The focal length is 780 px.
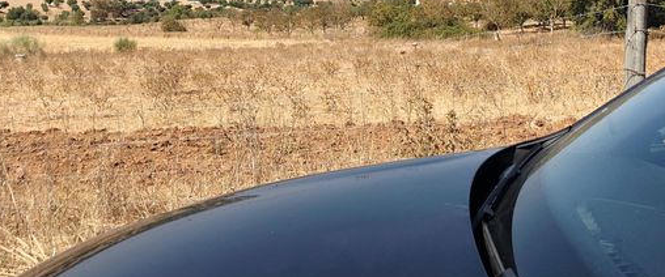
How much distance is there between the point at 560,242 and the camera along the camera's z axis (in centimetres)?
162

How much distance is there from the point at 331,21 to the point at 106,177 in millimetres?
62262

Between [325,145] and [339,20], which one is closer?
[325,145]

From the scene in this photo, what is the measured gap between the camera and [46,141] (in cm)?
1025

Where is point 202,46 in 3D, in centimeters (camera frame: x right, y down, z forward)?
(-760, -538, 4546)

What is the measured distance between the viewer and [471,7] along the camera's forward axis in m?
56.1

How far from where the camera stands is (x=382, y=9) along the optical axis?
2110 inches

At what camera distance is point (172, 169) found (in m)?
8.17

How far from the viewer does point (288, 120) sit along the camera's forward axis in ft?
37.6

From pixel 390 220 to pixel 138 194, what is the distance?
478 cm

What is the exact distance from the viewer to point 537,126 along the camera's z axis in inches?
374

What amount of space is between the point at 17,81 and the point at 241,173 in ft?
45.7

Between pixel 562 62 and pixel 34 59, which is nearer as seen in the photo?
pixel 562 62

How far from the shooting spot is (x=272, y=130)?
9.93 metres

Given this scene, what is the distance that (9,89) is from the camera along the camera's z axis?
17.8 metres

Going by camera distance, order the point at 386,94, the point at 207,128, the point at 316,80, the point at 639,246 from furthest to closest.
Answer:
the point at 316,80
the point at 386,94
the point at 207,128
the point at 639,246

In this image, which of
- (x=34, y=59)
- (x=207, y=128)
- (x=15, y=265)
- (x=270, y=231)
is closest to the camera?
(x=270, y=231)

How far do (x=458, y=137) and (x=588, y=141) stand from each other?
5.67 meters

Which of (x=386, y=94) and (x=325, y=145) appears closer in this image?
(x=325, y=145)

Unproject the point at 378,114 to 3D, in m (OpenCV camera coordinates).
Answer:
(0.71, -0.37, 11.95)

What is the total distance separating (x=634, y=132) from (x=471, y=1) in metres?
56.8

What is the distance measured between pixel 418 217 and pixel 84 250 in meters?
0.88

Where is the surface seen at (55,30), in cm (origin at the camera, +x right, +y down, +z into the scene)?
(-2514, -981, 7043)
